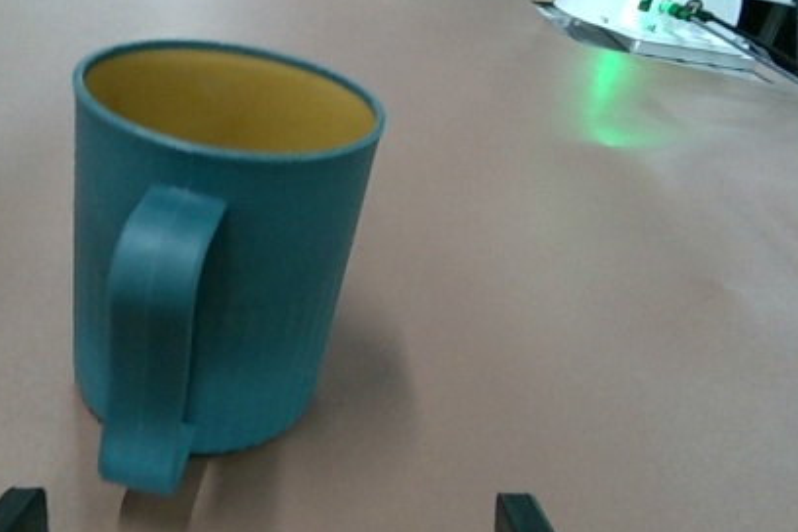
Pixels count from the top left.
Input: Can I get the width of the cup seen at (223,157), in m?
Output: It measures about 0.072 m.
Input: How long is the cup seen at (223,157) from one end to the other, in m?
Output: I'd put the cup seen at (223,157) at 0.120 m.
